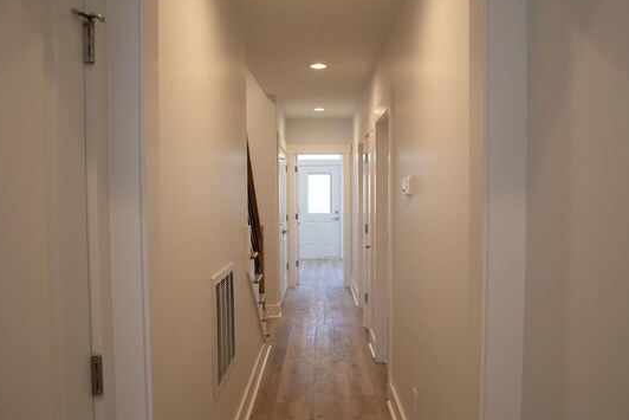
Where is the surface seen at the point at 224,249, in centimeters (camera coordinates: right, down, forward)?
(-48, 21, 228)

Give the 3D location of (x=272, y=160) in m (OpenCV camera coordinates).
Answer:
(-0.49, -0.58, 5.12)

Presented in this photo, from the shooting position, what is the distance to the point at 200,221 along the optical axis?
5.91 ft

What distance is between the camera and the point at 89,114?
1.03 meters

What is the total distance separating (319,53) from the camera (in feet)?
12.1

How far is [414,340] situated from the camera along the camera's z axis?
7.51ft

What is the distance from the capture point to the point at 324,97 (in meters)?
5.39

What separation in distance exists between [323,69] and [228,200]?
224 centimetres

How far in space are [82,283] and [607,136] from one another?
119 centimetres

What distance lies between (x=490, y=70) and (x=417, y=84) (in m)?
1.11

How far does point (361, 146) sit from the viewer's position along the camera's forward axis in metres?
5.18

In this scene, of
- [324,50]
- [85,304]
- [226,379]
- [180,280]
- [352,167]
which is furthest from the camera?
[352,167]

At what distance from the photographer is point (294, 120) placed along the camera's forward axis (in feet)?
22.5

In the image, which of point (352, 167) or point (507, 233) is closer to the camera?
point (507, 233)

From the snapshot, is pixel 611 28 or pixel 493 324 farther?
pixel 493 324

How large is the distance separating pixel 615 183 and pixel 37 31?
1201 mm

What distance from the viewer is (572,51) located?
3.19ft

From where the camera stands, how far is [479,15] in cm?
115

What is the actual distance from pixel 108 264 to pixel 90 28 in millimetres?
562

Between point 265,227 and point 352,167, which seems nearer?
point 265,227

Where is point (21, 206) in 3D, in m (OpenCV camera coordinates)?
(-0.54, -0.01, 0.81)

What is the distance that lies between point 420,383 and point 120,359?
5.12 feet

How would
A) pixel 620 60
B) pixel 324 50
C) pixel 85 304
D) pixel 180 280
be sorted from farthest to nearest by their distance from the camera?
pixel 324 50 > pixel 180 280 > pixel 85 304 > pixel 620 60
